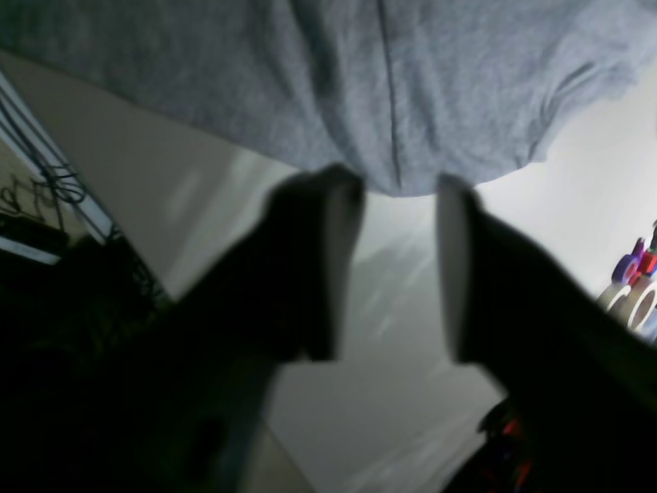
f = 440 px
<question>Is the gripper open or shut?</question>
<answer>The gripper is open, with a gap between its two dark fingers.</answer>
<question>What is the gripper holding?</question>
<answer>It doesn't appear to be holding anything.</answer>
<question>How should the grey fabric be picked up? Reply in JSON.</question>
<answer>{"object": "grey fabric", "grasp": "pinch a fold or edge between the fingertips", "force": "gentle", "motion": "lift slowly to avoid dragging or bunching it"}</answer>
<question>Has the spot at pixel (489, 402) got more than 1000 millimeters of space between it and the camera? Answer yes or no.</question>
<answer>No</answer>
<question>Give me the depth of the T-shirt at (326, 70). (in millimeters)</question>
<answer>About 217 millimeters from the camera.</answer>
